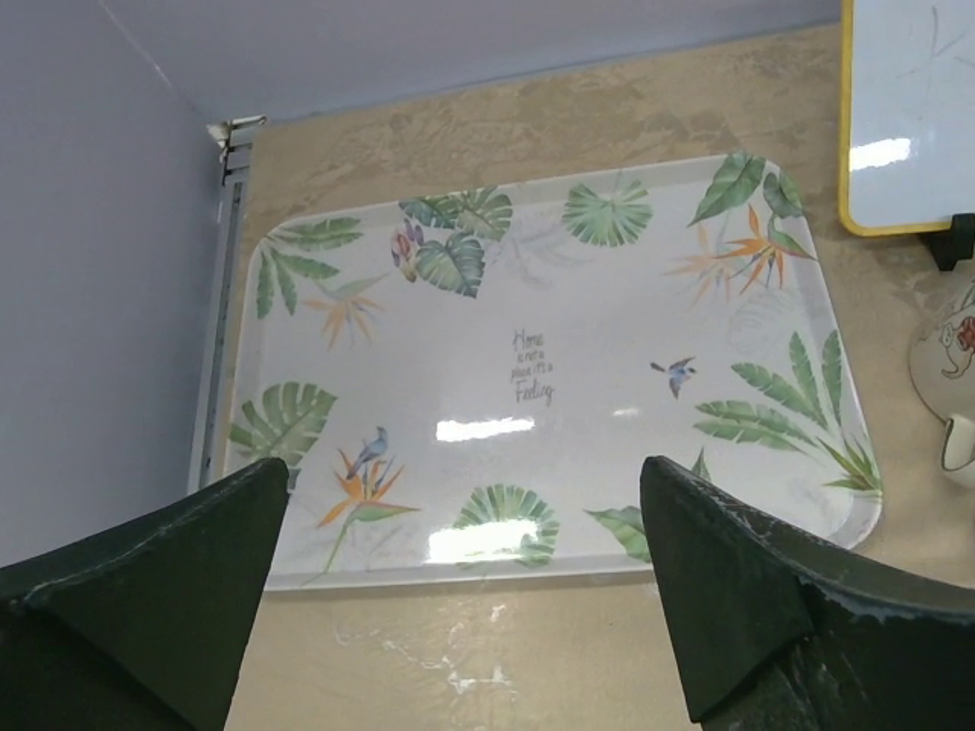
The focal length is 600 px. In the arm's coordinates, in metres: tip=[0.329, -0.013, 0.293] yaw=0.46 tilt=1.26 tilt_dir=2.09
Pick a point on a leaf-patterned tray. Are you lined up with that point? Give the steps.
Leaf-patterned tray: pixel (468, 364)
Going straight down, the gripper lands at: (549, 572)
Offset right in the image ≈ -0.056 m
Offset up in the image ≈ 0.151 m
Image right, in the arm's axes = (cos(yaw), sin(yaw)) = (cos(0.46), sin(0.46)) = (0.896, 0.444)
Image up, in the arm's axes = (-sin(yaw), cos(yaw)) = (-0.444, 0.896)
Move = offset right · image right + offset up · image up = -0.056 · (0.896, 0.444) + 0.151 · (-0.444, 0.896) = (-0.117, 0.110) m
Target = tip + move = (0.329, -0.013) + (-0.117, 0.110) = (0.212, 0.097) m
Length of the move = √((-0.117)² + 0.110²) = 0.161 m
Lined up (within 0.02 m)? 0.161 ≥ 0.02, so no
